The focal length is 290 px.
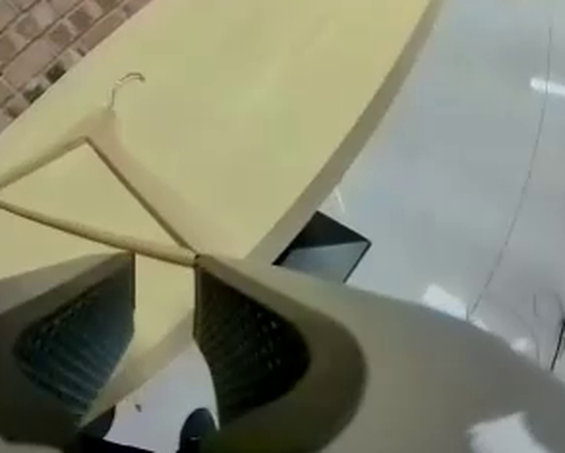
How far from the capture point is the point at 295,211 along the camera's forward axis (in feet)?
0.617

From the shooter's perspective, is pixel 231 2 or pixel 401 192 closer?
pixel 231 2

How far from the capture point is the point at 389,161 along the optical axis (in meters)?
0.995

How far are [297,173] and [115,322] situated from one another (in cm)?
13.2

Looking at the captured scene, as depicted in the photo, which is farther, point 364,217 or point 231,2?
point 364,217

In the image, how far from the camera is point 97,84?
359mm

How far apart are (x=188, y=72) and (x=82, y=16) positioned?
410mm

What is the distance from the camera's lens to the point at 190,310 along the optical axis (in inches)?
6.63

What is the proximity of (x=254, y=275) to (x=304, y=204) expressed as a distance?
0.314ft

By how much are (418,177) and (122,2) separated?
3.185 ft

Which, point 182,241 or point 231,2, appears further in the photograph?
point 231,2

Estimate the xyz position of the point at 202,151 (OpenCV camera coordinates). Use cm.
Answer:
(-6.2, -5.7, 22.5)

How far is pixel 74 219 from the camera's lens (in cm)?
22.8

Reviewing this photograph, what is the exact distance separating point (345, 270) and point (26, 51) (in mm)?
950

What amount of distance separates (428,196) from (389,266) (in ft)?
0.781

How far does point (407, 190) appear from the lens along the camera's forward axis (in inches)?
37.09

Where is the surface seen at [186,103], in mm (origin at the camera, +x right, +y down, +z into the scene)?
(-90, -118, 262)

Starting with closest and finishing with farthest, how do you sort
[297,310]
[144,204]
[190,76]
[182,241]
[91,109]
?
[297,310] < [182,241] < [144,204] < [190,76] < [91,109]

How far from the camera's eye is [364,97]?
199 mm

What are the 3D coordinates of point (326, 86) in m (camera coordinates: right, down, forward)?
(0.038, -0.102, 0.215)

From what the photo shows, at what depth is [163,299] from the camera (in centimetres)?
17.5

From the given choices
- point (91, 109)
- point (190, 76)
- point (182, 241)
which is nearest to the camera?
point (182, 241)

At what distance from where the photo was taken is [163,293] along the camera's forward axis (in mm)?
176
